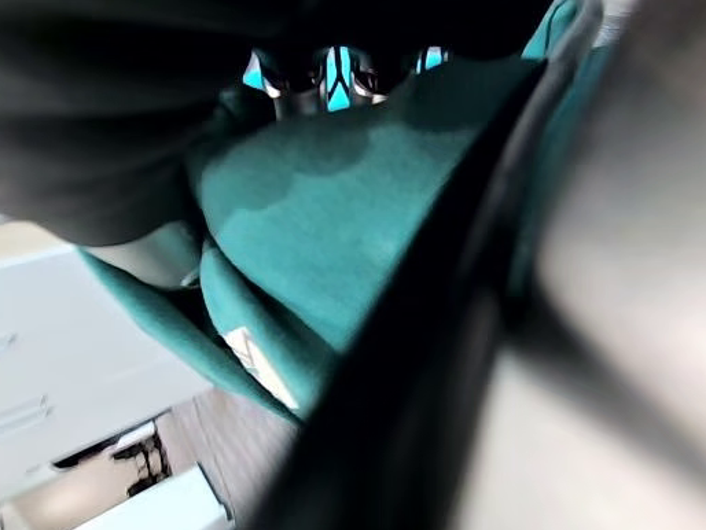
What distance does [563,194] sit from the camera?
0.06 m

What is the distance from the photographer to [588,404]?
63 millimetres

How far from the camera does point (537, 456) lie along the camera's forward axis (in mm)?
67

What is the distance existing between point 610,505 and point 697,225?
4.3cm

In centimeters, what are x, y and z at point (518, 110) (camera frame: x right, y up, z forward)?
(2.4, 2.2, 6.2)

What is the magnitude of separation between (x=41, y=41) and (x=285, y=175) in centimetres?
3.7

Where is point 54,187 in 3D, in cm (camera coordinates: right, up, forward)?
(-4.7, 1.2, 6.6)

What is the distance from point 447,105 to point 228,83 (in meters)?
0.04

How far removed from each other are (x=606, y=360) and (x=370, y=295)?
0.121 feet

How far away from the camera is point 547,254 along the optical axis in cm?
6.3

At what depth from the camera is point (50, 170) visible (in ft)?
0.21

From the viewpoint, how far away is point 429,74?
73 millimetres

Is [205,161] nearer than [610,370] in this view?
No

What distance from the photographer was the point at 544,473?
0.07 m

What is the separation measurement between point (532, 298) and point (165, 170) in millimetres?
68

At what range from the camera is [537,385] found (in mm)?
66

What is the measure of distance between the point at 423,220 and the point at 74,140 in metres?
0.05

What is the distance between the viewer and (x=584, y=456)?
6.3 centimetres

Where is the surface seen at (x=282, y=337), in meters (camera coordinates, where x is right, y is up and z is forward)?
(-0.014, -0.015, 0.083)

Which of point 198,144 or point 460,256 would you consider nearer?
point 460,256

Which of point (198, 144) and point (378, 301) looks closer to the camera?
point (378, 301)
